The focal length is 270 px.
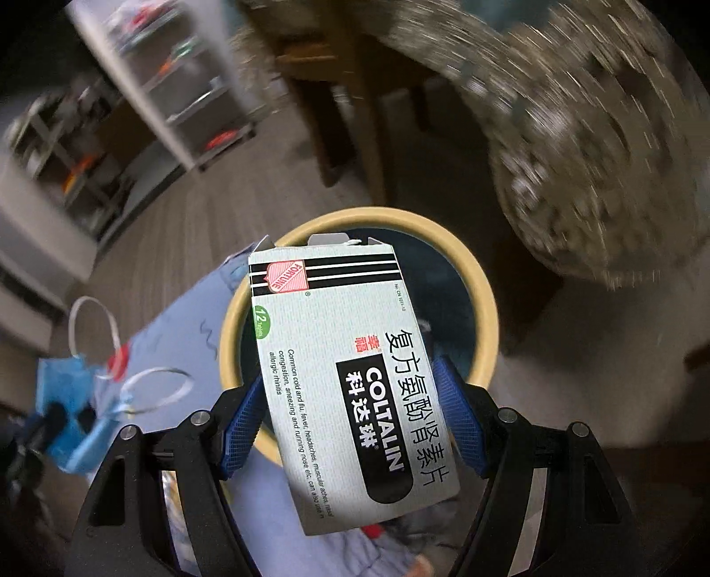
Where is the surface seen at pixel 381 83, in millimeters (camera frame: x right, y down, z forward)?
(32, -262, 267)

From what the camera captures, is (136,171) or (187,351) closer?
(187,351)

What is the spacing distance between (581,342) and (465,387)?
1.541 feet

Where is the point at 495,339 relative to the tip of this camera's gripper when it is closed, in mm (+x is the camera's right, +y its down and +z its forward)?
(104, -2, 55)

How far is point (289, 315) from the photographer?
106 mm

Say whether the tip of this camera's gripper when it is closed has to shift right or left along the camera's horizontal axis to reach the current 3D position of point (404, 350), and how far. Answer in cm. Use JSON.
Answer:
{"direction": "right", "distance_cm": 1.9}

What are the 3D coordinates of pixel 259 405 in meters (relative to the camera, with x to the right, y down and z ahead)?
(-0.037, 0.043, 0.093)

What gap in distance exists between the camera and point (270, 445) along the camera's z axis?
194 millimetres

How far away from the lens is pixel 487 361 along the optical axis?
7.05 inches

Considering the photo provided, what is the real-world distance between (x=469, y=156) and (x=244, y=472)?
831 mm

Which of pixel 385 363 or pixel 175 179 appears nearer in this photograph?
pixel 385 363

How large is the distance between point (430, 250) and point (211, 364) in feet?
0.88

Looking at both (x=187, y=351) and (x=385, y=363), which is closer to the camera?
(x=385, y=363)

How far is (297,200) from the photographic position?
2.441ft

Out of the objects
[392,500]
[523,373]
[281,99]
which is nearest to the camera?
[392,500]

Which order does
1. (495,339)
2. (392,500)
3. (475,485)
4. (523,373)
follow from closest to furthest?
1. (392,500)
2. (495,339)
3. (475,485)
4. (523,373)

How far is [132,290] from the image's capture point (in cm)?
85.3

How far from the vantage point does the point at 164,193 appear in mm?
1191

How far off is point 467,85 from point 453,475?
24.0cm

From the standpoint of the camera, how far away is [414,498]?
8.8 cm

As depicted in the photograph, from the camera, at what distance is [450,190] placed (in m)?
0.61

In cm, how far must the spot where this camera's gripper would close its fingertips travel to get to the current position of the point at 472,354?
12.3

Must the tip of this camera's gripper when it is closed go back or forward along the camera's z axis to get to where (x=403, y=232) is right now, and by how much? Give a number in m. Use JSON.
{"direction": "forward", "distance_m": 0.138}

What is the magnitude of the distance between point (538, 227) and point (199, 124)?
147.9 cm

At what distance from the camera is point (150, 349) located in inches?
12.83

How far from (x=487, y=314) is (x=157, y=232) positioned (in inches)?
51.61

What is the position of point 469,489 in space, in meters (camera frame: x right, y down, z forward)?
(0.182, 0.316, 0.327)
